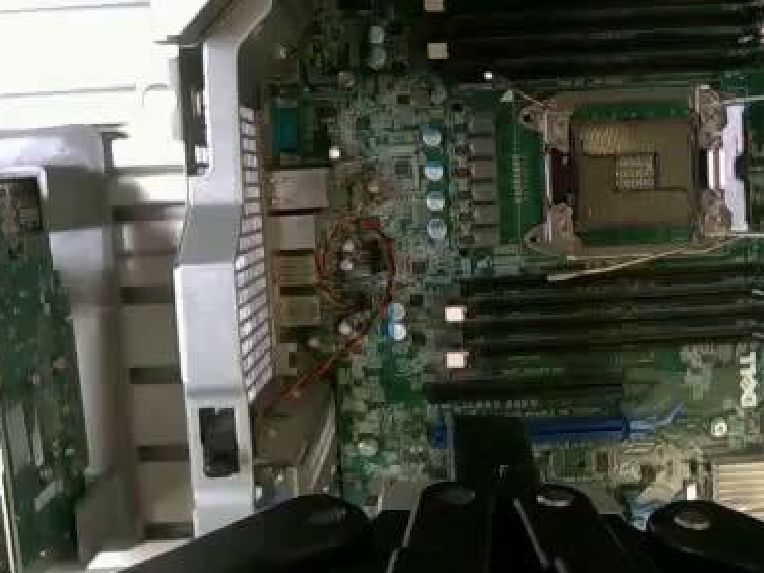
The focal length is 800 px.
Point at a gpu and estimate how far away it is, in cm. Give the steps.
Position in the image: (31, 383)
Edge pixels: (1, 179), (42, 567)
Span in the image = sqrt((42 - 1)^2 + (567 - 179)^2) = 390 px
Real span: about 16.1 cm
Distance from the camera = focal length * real span / span in the image = 800 * 16.1 / 390 = 33.0 cm
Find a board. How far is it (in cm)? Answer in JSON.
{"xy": [628, 342], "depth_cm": 36.6}
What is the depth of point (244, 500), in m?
0.22
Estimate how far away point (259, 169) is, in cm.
32.1
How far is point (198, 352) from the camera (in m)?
0.22
